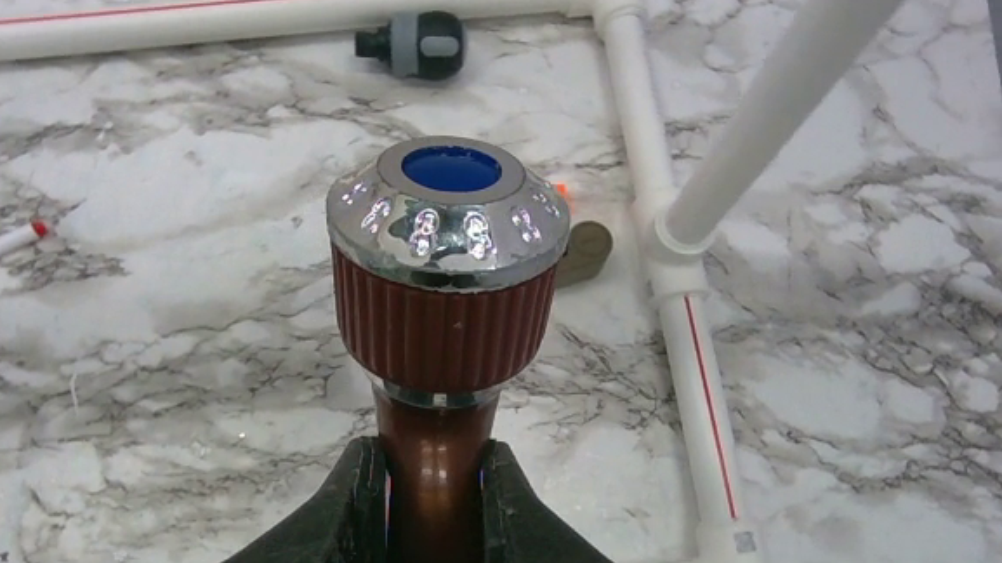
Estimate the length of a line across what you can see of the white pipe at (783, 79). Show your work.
True span: about 2.3 cm
Edge pixels: (765, 64), (815, 104)
Span in the image = sqrt((815 - 765)^2 + (104 - 64)^2) = 64 px
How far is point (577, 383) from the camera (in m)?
0.39
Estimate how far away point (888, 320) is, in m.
0.41
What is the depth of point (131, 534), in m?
0.36
